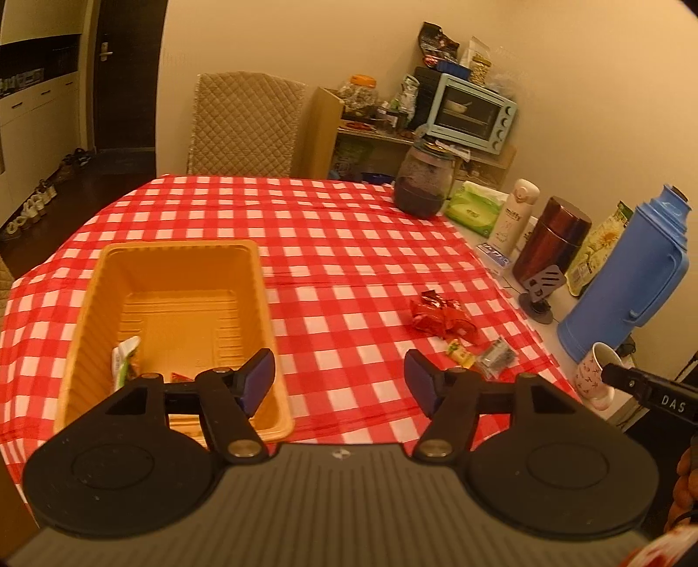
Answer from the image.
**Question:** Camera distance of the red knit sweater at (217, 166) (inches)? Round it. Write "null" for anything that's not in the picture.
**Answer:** null

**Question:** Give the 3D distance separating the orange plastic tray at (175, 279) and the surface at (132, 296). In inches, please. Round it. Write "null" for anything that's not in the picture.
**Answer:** 3

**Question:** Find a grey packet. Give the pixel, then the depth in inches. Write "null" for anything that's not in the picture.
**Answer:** (495, 358), 16 in

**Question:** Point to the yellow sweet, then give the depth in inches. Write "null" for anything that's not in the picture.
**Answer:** (458, 351), 17 in

